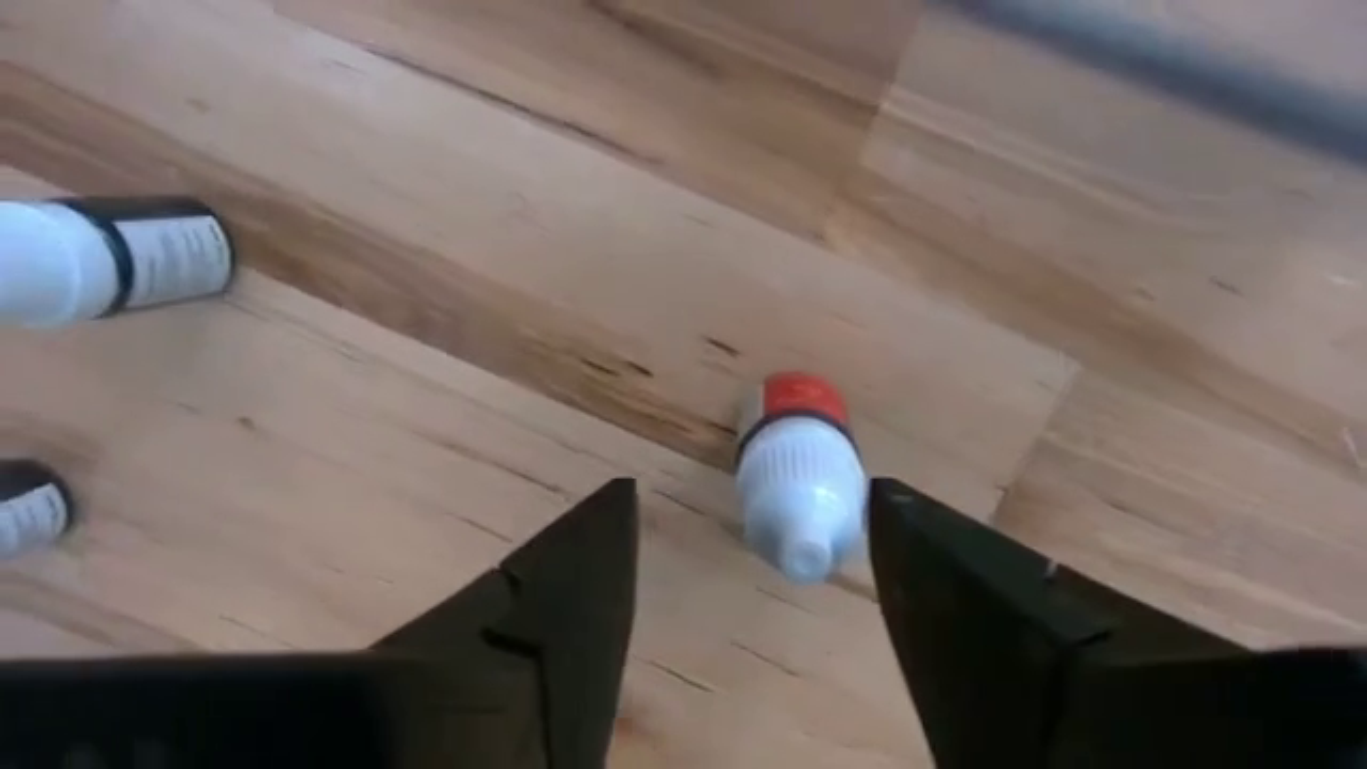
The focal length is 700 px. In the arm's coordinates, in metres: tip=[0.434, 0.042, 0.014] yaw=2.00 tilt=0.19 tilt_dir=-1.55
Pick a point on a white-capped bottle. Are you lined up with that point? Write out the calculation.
White-capped bottle: at (35, 494)
Going straight down, the gripper lands at: (760, 504)
Gap right in the image ≈ -0.145 m
Gap up in the image ≈ -0.012 m
Image right, in the arm's axes = (cos(yaw), sin(yaw)) = (cos(2.00), sin(2.00)) = (-0.416, 0.909)
Image up, in the arm's axes = (-sin(yaw), cos(yaw)) = (-0.909, -0.416)
Move = gap right × image right + gap up × image up = -0.145 × (-0.416, 0.909) + (-0.012) × (-0.909, -0.416) = (0.071, -0.127) m
New position = tip + move = (0.434, 0.042) + (0.071, -0.127) = (0.505, -0.085) m
Length of the move = √(0.071² + (-0.127)²) = 0.145 m
Lined up (within 0.02 m)? 0.145 ≥ 0.02, so no
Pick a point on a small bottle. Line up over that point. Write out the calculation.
Small bottle: at (107, 257)
Going straight down, the gripper lands at: (760, 504)
Gap right in the image ≈ -0.097 m
Gap up in the image ≈ 0.038 m
Image right, in the arm's axes = (cos(yaw), sin(yaw)) = (cos(2.00), sin(2.00)) = (-0.416, 0.909)
Image up, in the arm's axes = (-sin(yaw), cos(yaw)) = (-0.909, -0.416)
Move = gap right × image right + gap up × image up = -0.097 × (-0.416, 0.909) + 0.038 × (-0.909, -0.416) = (0.006, -0.104) m
New position = tip + move = (0.434, 0.042) + (0.006, -0.104) = (0.440, -0.062) m
Length of the move = √(0.006² + (-0.104)²) = 0.104 m
Lined up before the move (within 0.02 m)? 0.104 ≥ 0.02, so no
